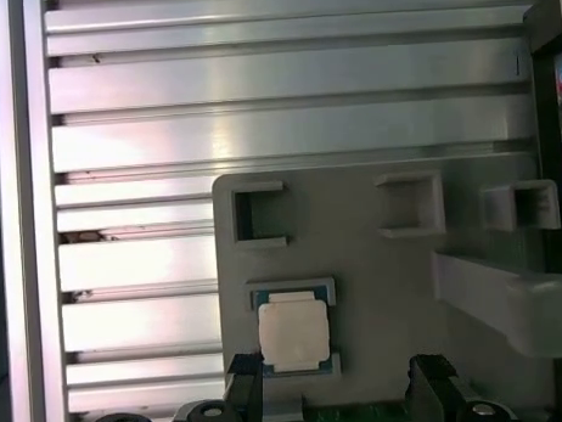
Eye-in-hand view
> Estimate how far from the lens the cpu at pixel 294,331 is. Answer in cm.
The cpu at pixel 294,331 sits about 30.3 centimeters away.
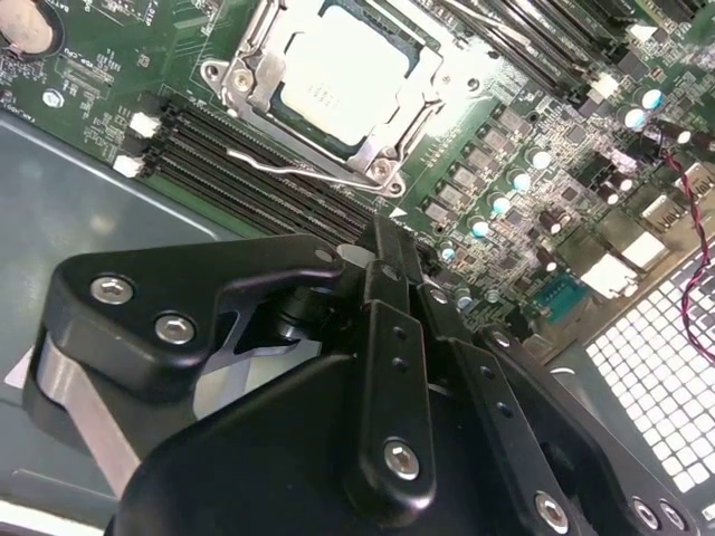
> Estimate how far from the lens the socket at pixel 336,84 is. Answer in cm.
The socket at pixel 336,84 sits about 18.0 centimeters away.
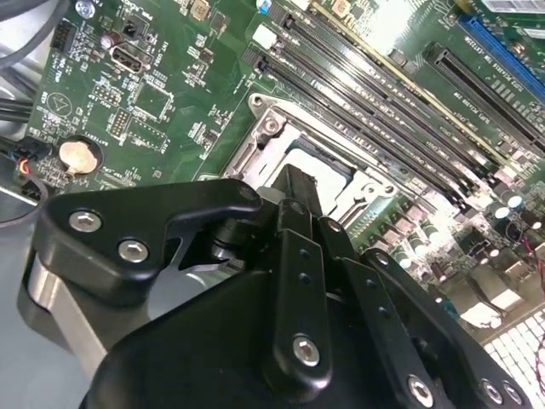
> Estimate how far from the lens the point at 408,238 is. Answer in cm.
The point at 408,238 sits about 22.5 centimeters away.
